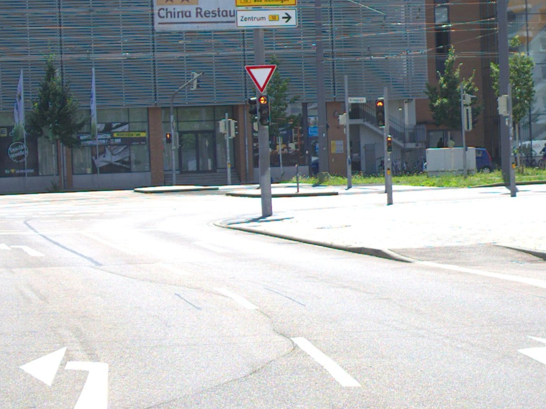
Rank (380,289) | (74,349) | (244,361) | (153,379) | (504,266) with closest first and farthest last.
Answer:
(153,379) → (244,361) → (74,349) → (380,289) → (504,266)

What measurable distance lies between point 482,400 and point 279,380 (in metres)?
1.72

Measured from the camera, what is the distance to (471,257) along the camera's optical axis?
25.6 metres

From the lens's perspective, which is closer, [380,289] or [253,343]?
[253,343]

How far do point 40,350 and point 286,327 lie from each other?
2671 mm

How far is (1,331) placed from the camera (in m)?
15.6

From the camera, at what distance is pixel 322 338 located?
14423 millimetres

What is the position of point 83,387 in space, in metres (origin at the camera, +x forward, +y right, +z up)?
(11.43, -1.29, -1.24)

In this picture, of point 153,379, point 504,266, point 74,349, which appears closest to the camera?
point 153,379

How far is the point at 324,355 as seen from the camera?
13.1m

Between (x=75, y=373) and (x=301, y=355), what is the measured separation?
1922mm

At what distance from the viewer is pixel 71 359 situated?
43.5 feet

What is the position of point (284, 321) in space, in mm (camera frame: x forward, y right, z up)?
(15973, 113, -1117)

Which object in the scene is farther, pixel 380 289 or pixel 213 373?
pixel 380 289

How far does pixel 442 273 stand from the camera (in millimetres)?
22627

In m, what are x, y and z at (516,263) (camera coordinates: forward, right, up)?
(24.62, 3.61, -0.87)

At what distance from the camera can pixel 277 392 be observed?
11.0m

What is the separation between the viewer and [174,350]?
44.6 ft

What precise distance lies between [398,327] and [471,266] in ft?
29.3

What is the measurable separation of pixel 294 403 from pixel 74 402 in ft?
4.64

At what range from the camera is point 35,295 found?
19821 mm

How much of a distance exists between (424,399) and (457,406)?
44 centimetres
